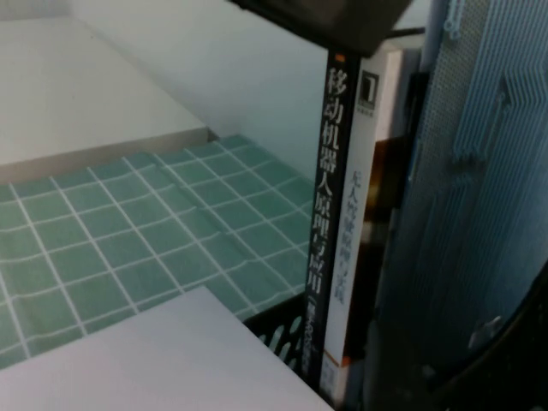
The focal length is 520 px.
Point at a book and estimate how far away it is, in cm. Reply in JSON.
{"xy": [379, 147], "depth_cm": 17.3}
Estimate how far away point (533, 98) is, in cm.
17.6
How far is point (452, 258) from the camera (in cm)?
20.5
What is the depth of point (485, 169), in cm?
18.5
